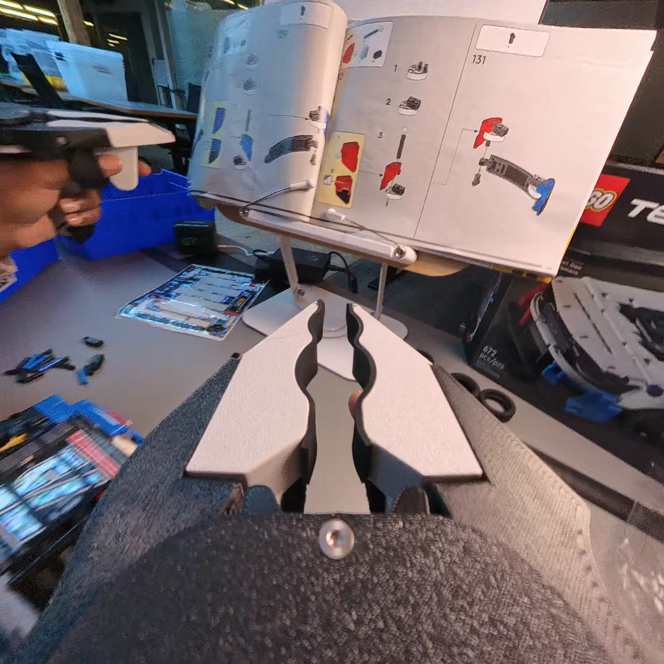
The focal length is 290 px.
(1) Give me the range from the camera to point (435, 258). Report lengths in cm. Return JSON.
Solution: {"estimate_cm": 30.5}
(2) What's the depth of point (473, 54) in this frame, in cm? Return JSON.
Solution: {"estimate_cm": 25.5}
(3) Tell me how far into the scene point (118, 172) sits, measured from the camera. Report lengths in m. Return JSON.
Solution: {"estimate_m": 0.299}
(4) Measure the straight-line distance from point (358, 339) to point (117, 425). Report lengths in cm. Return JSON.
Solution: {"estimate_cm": 24.6}
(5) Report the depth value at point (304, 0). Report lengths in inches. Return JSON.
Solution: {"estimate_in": 10.8}
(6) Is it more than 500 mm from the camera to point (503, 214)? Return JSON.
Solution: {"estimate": false}
